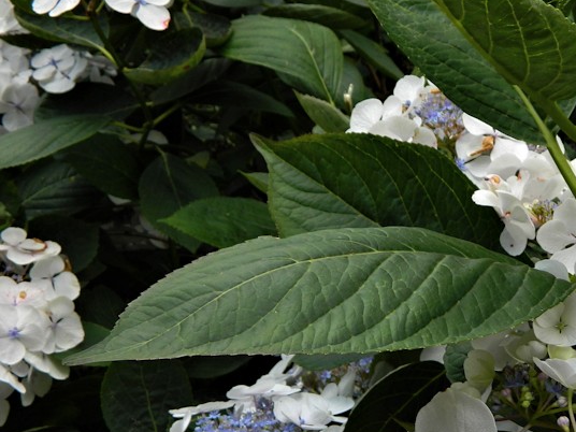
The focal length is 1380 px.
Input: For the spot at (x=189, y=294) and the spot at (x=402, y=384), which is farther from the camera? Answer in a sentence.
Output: I'd go with the spot at (x=402, y=384).
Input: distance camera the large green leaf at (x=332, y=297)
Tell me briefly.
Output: Depth: 37.2 cm.
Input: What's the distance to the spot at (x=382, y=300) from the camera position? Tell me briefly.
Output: Looks like 37.4 cm.
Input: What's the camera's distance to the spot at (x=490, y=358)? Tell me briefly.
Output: 41.4 cm from the camera.
